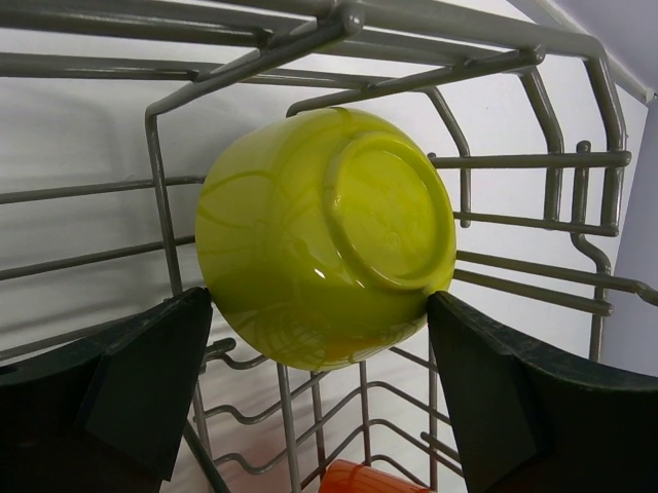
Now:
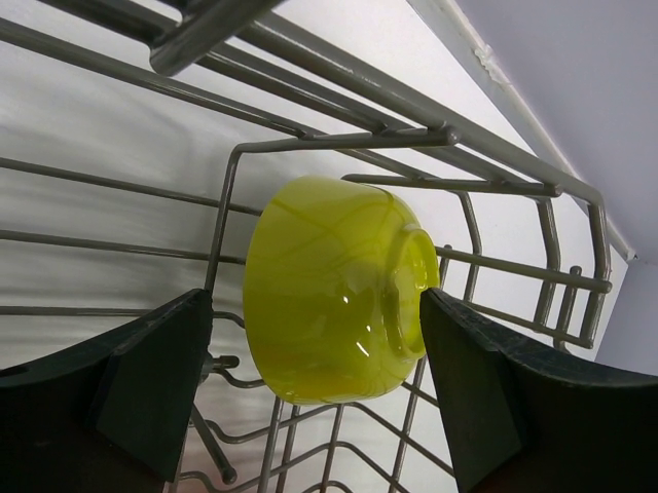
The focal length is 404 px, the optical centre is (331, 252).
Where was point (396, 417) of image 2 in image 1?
[424, 340]
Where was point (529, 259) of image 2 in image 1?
[530, 140]
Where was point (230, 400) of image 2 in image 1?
[242, 377]
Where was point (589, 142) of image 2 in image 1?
out of view
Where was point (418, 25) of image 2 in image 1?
out of view
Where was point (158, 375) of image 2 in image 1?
on the gripper
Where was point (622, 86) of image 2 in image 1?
out of view
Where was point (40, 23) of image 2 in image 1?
out of view
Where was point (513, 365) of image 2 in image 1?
on the gripper
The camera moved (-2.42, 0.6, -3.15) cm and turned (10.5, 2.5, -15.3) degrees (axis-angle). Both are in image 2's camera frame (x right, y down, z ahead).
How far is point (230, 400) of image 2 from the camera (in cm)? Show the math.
Match in image 1: (242, 377)
Lens distortion: small
Corrected for the turn = (242, 377) rotated by (-10.5, -2.5, 15.3) degrees = (173, 431)
Disparity in x = 173 - 230 = -57 px
Pixels from centre = 173 - 331 = -158 px
Depth = (focal length × move right - pixels from centre × move ahead) / disparity = (404 × (-2.42) - (-158) × (-3.15)) / (-57) = (-977.68 - 497.7) / (-57) = -1475.38 / (-57) = 25.9 cm
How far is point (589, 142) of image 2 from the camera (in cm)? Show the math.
Match in image 1: out of view, so can't triangulate
Depth by eye ≈ 40.4 cm
